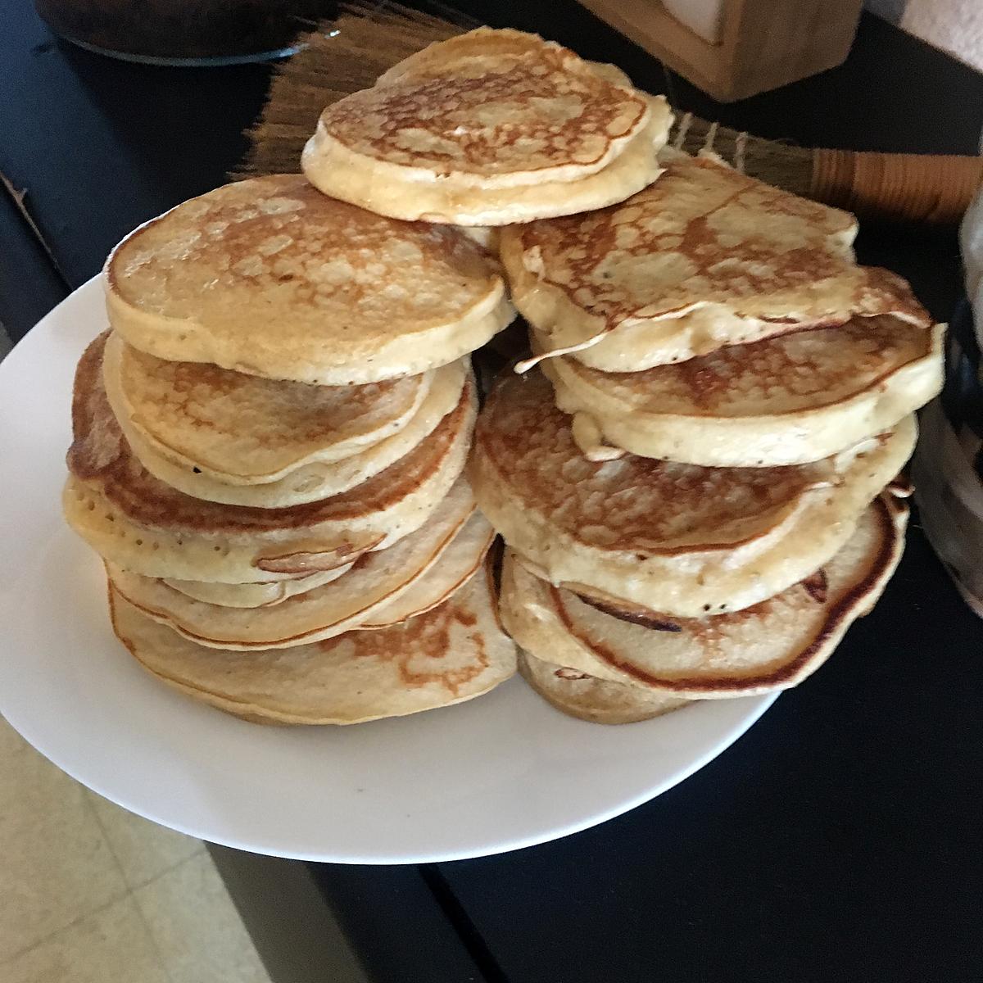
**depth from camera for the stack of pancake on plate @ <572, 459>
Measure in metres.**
0.393 m.

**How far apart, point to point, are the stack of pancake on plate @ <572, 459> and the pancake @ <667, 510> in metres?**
0.034 m.

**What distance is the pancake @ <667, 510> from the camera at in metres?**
0.375 m.

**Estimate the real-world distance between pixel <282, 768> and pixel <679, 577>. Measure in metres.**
0.124 m.

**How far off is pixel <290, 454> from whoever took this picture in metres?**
0.366 m.

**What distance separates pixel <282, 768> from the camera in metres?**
0.389 m.

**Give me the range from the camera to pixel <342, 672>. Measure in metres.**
0.405 m.

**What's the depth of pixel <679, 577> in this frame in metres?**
0.362 m.

